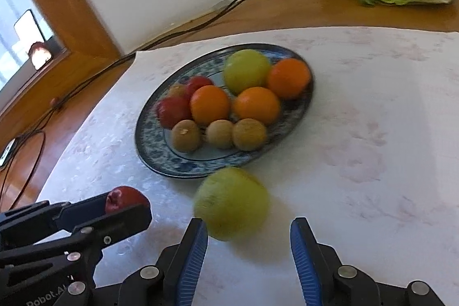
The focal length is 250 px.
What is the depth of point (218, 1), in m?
0.441
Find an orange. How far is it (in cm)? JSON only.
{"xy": [289, 76], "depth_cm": 18.5}
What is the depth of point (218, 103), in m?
0.197
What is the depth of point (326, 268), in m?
0.080
